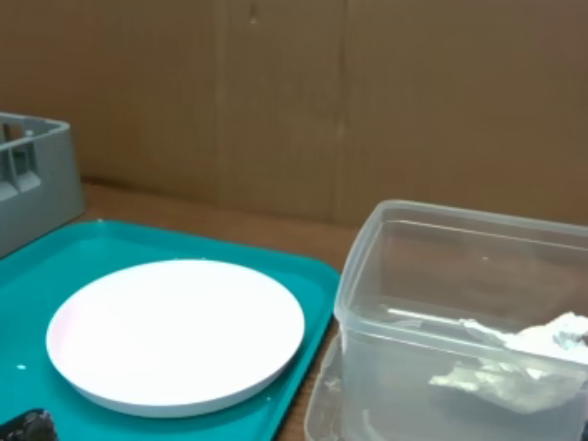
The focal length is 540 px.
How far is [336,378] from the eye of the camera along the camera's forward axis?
0.378 meters

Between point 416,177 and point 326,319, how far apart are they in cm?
23.2

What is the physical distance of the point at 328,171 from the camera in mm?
629

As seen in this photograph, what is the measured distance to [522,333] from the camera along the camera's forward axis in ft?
1.361

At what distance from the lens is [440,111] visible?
1.853ft

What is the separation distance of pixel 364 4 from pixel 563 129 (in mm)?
236

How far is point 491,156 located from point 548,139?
5.7 centimetres

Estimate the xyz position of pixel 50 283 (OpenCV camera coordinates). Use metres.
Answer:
(-0.216, 0.056, 0.490)

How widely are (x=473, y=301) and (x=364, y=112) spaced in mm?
245

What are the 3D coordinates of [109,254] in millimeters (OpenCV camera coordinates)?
(-183, 35, 545)

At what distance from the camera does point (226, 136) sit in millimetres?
654

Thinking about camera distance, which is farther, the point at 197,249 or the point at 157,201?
the point at 157,201

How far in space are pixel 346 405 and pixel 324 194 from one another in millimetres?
347

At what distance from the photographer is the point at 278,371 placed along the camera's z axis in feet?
1.211

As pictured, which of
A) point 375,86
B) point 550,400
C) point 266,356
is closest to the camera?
point 550,400

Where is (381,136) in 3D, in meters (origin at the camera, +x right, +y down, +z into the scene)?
(0.097, -0.092, 0.594)

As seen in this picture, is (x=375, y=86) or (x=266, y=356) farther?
(x=375, y=86)

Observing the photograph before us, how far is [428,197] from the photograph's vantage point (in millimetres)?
603

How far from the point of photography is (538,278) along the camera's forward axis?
42.4 centimetres

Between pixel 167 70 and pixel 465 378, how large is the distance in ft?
1.672

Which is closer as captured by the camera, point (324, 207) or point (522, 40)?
point (522, 40)

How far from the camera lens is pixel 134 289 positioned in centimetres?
45.0

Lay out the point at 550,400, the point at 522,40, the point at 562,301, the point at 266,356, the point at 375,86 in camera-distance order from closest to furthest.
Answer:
the point at 550,400 < the point at 266,356 < the point at 562,301 < the point at 522,40 < the point at 375,86
